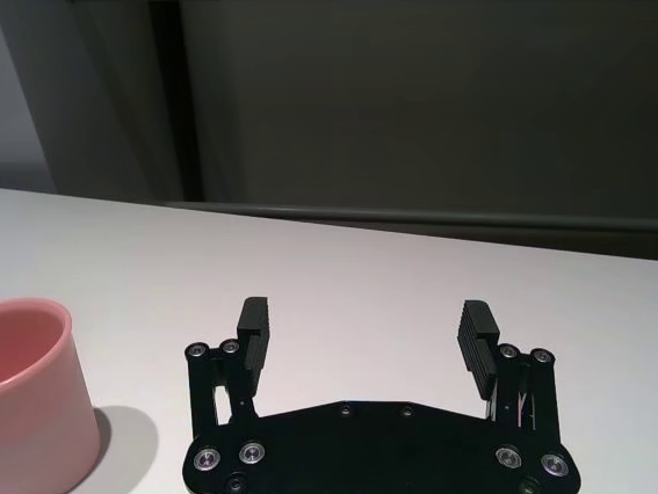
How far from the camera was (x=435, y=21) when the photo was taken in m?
0.80

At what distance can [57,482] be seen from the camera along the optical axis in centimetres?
22.2

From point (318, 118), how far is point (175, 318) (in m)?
0.64

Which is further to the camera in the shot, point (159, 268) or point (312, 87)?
point (312, 87)

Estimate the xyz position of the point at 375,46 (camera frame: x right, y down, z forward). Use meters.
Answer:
(0.084, -0.361, 0.828)

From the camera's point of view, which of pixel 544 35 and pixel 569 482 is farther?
pixel 544 35

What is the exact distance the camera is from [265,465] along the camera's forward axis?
0.335ft

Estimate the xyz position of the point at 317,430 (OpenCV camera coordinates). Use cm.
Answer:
(-0.3, 4.5, 11.0)

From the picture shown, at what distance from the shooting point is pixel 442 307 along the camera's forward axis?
0.36 m

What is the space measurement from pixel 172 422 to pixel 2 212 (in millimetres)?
403

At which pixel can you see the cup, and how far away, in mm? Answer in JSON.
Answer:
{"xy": [14, 401], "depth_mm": 188}

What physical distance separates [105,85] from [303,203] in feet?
1.43

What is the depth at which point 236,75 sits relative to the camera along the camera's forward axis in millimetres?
887

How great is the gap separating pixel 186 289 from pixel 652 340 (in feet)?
1.18

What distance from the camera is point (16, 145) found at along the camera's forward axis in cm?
60.7

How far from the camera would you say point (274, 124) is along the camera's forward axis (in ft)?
3.03

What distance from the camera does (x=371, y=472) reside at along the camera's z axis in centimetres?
10.0

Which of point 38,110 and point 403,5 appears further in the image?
point 403,5
